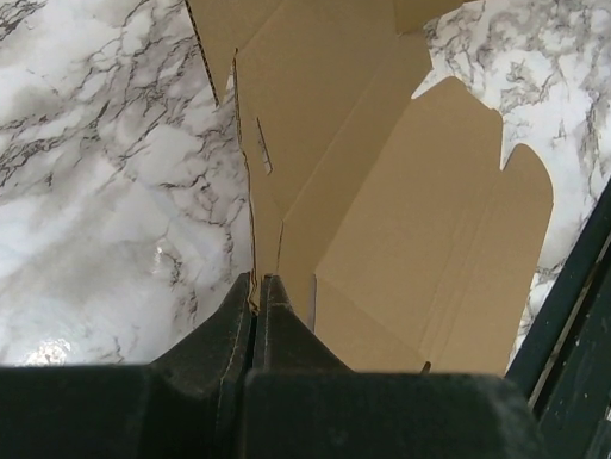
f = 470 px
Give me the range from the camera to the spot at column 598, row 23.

48.6 centimeters

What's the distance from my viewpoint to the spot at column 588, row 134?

42.9 centimeters

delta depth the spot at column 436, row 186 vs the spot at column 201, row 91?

4.5 centimeters

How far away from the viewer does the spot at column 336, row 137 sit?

27.4 centimeters

